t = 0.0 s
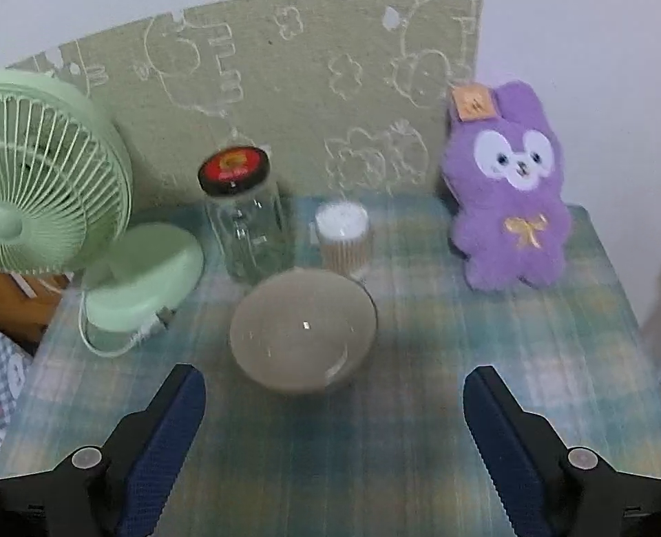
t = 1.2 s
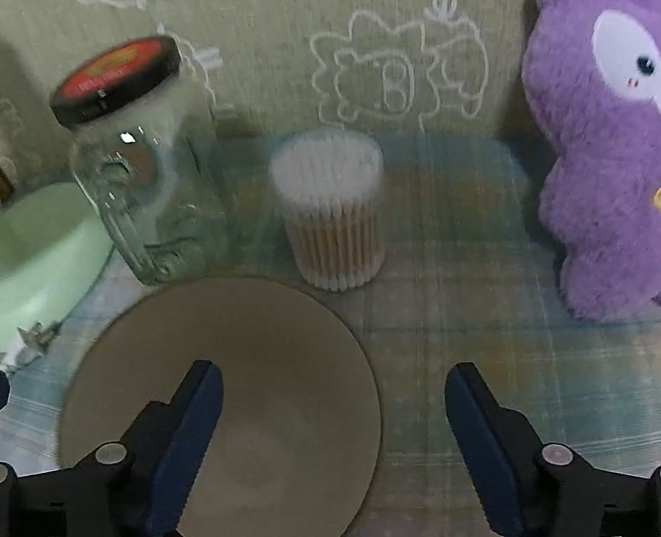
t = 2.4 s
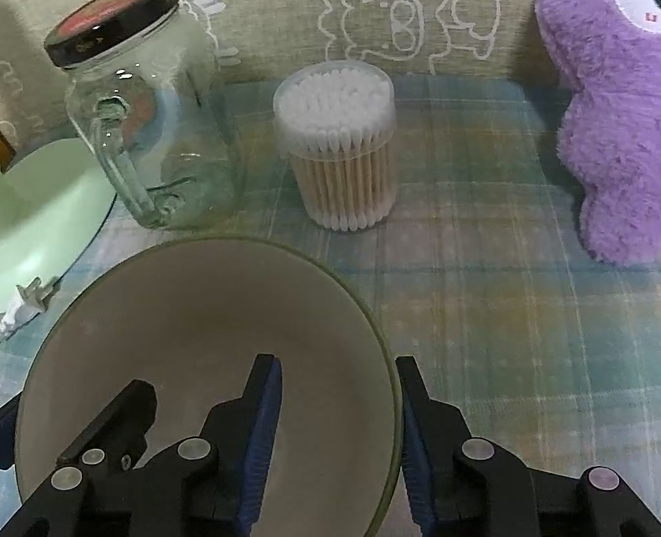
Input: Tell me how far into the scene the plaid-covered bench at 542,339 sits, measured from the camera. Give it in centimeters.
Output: 18
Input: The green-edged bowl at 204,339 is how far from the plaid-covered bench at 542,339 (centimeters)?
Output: 15
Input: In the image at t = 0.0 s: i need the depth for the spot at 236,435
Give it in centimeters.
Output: 36
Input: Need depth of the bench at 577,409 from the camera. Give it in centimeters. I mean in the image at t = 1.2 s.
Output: 18
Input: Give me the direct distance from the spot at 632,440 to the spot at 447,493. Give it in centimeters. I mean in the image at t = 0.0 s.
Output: 19
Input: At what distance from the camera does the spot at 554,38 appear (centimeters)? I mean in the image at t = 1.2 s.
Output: 18
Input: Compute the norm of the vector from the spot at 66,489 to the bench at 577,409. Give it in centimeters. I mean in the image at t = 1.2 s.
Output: 21
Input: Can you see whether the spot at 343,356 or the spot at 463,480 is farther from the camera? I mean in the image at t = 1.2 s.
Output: spot at 463,480
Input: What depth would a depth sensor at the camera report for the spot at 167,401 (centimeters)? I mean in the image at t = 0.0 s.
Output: 10
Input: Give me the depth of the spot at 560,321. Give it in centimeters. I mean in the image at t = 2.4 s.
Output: 18
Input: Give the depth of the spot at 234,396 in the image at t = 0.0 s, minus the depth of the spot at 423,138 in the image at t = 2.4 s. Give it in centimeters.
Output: 12
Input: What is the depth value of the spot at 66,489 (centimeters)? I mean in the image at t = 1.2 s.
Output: 6
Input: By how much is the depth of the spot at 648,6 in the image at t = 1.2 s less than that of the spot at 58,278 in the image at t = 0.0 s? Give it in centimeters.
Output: 53
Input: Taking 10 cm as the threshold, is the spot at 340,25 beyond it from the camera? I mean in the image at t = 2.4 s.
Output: yep
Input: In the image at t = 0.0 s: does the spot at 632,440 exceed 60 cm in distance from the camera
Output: nope
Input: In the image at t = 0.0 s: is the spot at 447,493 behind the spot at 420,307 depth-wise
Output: nope
